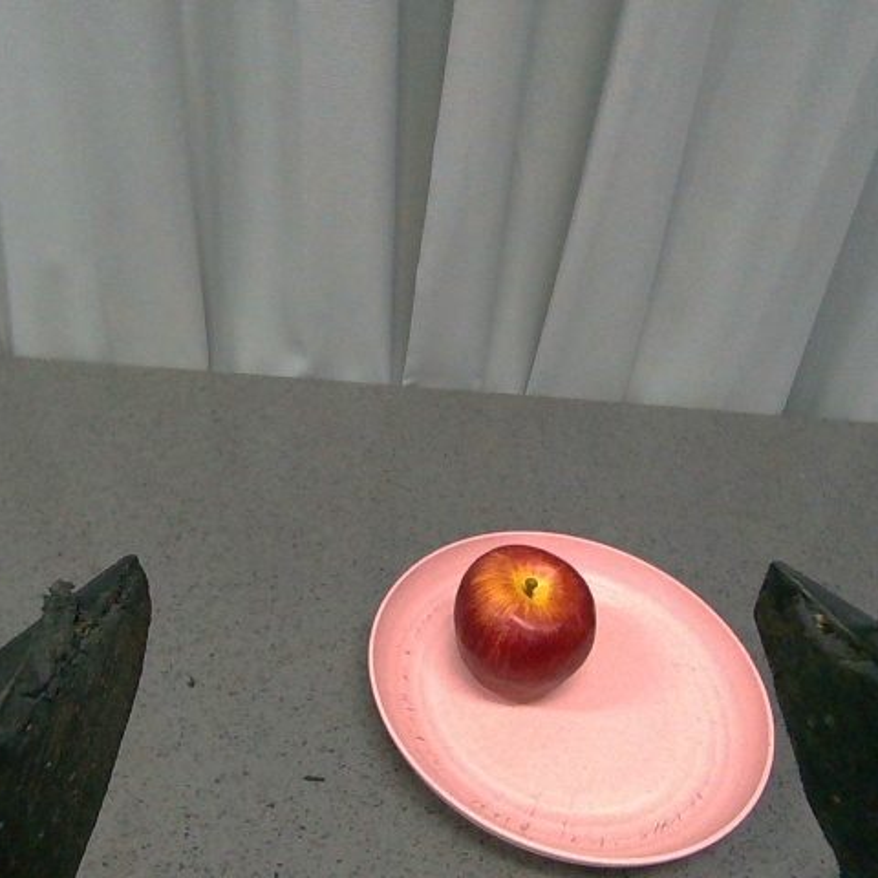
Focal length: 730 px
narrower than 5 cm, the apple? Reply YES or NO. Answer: NO
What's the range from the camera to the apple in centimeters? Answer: 38.7
